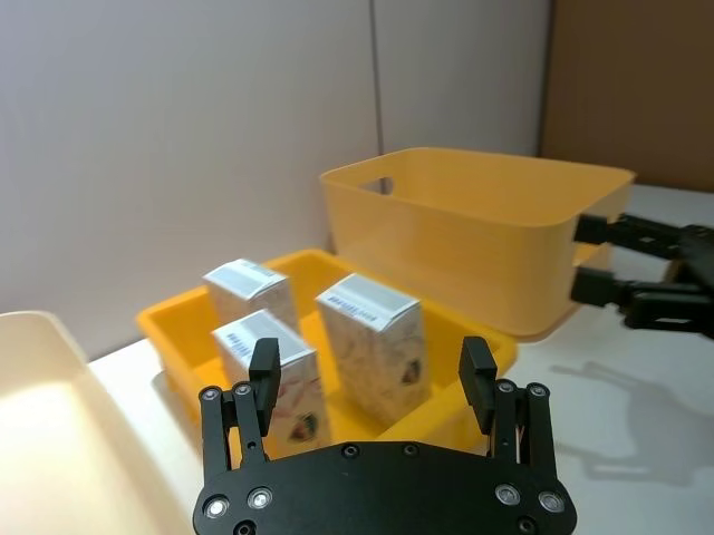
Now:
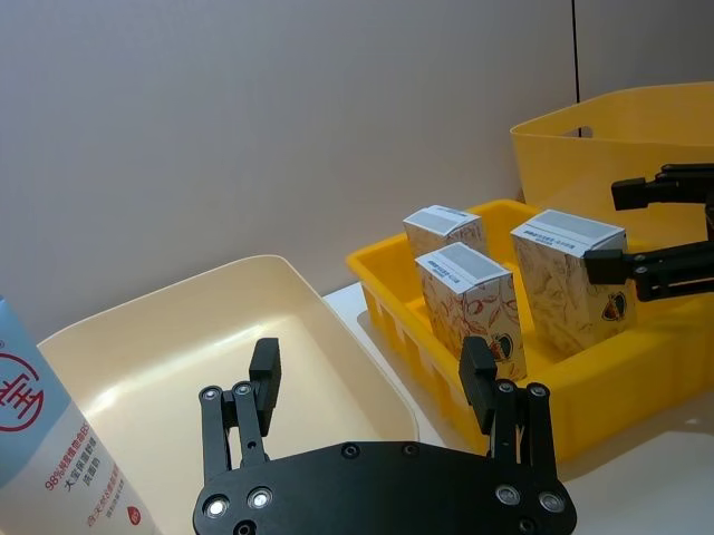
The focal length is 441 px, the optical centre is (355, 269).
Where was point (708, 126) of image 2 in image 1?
[479, 189]
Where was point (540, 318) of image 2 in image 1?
[346, 379]
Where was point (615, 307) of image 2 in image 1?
[412, 372]
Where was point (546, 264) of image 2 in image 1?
[350, 333]
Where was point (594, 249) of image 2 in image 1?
[392, 322]
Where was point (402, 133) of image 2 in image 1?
[207, 171]
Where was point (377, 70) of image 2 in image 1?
[179, 101]
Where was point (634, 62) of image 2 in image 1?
[425, 125]
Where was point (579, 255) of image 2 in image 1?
[380, 328]
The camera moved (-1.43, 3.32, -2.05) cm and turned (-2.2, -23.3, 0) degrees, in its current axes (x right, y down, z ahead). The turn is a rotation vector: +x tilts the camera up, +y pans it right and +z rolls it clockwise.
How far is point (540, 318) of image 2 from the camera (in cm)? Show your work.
In image 1: (346, 379)
Lens distortion: small
Without the rotation = (346, 379) rotated by (2.2, 23.3, 0) degrees = (534, 369)
Shift in y = 369 - 318 = 51 px
Pixels from centre = 369 - 269 = 100 px
Depth = (focal length × move down - pixels from centre × move ahead) / shift = (441 × 3.32 - 100 × (-2.05)) / 51 = (1464.12 - (-205)) / 51 = 1669.12 / 51 = 32.7 cm
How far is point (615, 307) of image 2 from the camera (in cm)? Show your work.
In image 1: (412, 372)
Lens distortion: small
Without the rotation = (412, 372) rotated by (2.2, 23.3, 0) degrees = (615, 368)
Shift in y = 368 - 307 = 61 px
Pixels from centre = 368 - 269 = 99 px
Depth = (focal length × move down - pixels from centre × move ahead) / shift = (441 × 3.32 - 99 × (-2.05)) / 61 = (1464.12 - (-202.95)) / 61 = 1667.07 / 61 = 27.3 cm
